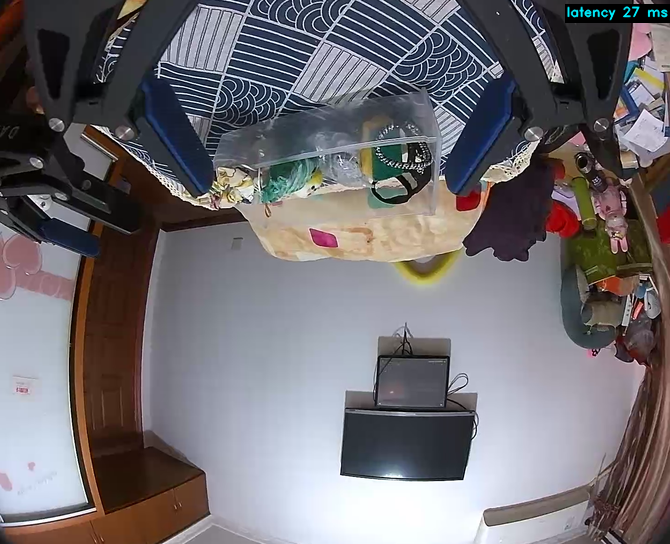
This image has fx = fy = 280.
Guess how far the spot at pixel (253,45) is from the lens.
7.3 in
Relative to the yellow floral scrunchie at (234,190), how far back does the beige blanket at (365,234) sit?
21.0 in
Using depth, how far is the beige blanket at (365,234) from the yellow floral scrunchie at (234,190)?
22.3 in
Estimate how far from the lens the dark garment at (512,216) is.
25.5 in
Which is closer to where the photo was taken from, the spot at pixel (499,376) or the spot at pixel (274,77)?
The spot at pixel (274,77)
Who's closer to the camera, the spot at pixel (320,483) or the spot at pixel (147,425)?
The spot at pixel (320,483)
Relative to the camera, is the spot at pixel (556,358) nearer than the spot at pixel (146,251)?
Yep
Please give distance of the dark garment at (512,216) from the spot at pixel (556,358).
47.5 in
